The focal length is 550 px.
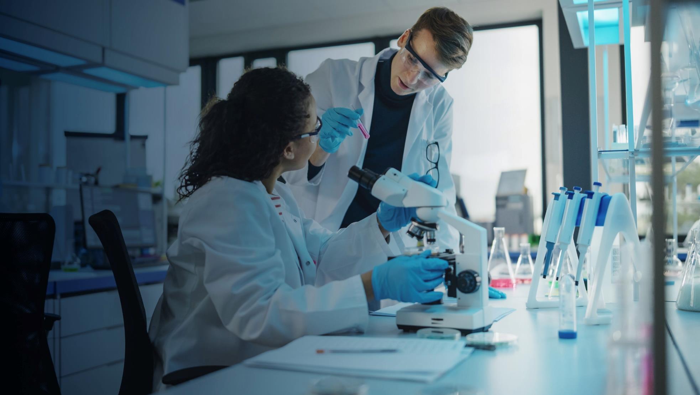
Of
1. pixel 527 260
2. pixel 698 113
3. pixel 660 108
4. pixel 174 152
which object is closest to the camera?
pixel 660 108

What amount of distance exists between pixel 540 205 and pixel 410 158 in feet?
7.78

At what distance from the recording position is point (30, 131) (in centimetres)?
346

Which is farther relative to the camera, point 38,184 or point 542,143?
point 542,143

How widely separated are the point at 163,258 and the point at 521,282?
86.9 inches

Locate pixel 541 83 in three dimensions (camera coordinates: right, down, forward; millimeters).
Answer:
(1514, -903, 4316)

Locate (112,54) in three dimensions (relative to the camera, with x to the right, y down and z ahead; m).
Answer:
(-1.29, -0.78, 2.97)

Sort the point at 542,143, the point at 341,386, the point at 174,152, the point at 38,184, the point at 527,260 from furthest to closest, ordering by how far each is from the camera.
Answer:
the point at 174,152, the point at 542,143, the point at 38,184, the point at 527,260, the point at 341,386

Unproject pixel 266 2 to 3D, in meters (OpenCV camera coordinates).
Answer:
(-0.71, -1.64, 4.60)

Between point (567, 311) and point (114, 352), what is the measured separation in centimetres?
224

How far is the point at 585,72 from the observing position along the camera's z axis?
398 cm

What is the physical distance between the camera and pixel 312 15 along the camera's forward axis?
4.84 meters

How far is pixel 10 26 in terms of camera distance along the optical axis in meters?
2.46

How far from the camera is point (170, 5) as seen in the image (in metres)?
3.38

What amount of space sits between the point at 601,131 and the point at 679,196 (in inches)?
106

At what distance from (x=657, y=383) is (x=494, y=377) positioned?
45cm

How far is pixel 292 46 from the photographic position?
5195mm

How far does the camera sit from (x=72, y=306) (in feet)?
7.84

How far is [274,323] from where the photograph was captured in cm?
101

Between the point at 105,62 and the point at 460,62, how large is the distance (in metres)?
1.97

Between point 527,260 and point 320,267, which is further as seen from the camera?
point 527,260

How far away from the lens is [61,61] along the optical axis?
2926 millimetres

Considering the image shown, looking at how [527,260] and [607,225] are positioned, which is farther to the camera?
[527,260]
